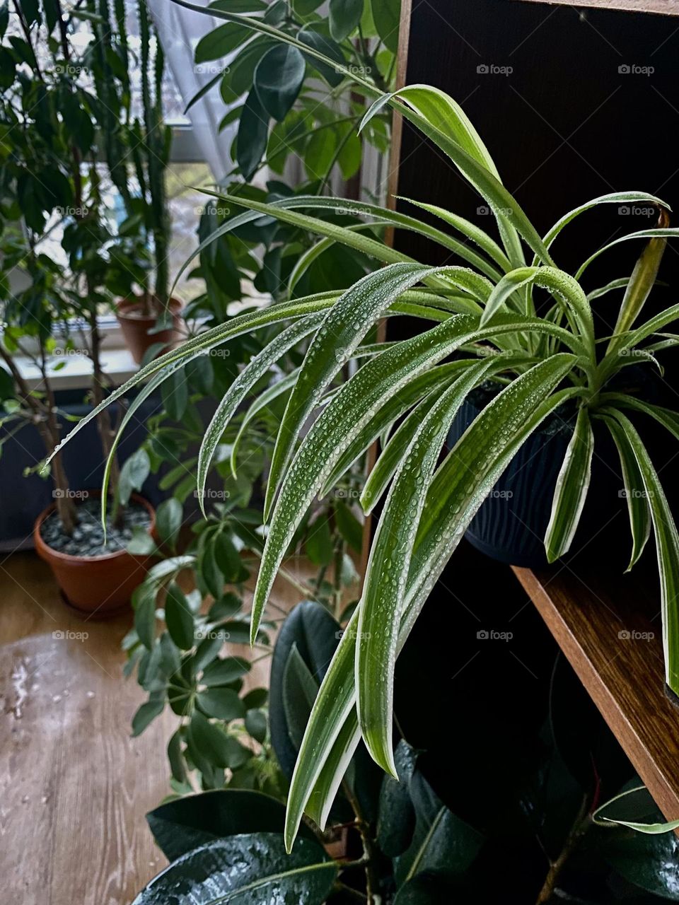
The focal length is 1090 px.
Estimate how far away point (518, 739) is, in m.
1.063
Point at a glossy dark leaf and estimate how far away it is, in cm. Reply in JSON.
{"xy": [316, 658], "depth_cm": 114.2}
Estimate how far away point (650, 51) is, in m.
0.952
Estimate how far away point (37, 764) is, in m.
1.627
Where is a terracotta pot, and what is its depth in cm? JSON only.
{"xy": [95, 572], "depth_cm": 178.1}
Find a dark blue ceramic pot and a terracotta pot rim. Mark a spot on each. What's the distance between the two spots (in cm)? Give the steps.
Dark blue ceramic pot: at (535, 494), depth: about 89.2 cm
Terracotta pot rim: at (73, 556), depth: about 179.3 cm
Difference across the image: about 61.2 cm
Depth difference = 179.3 - 89.2 = 90.1 cm
Distance = sqrt(difference across the image^2 + depth difference^2) = sqrt(61.2^2 + 90.1^2) = 108.9 cm
